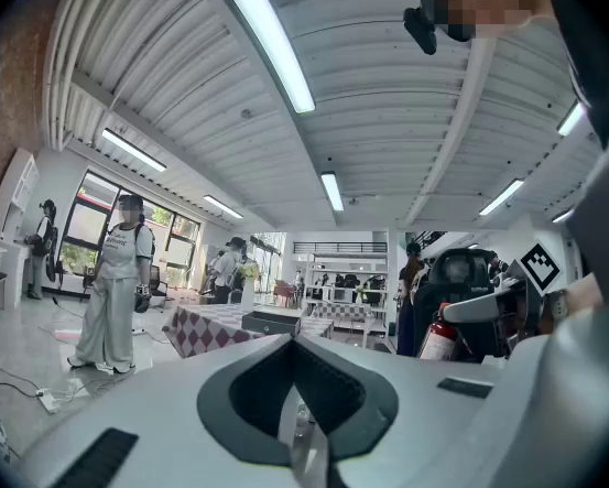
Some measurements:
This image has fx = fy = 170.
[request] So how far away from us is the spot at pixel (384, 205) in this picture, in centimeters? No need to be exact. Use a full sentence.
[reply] The spot at pixel (384, 205) has a depth from the camera of 366 centimeters.
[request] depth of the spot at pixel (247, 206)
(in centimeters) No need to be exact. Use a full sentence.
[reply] The spot at pixel (247, 206) appears at a camera distance of 381 centimeters.
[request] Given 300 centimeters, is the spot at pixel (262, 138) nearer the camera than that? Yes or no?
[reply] Yes.
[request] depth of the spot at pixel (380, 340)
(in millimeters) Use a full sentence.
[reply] The z-distance from the camera to the spot at pixel (380, 340) is 2993 millimeters.
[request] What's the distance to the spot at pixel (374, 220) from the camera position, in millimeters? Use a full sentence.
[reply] The spot at pixel (374, 220) is at a depth of 4417 millimeters.
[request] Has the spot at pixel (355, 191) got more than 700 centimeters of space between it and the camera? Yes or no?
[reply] No.
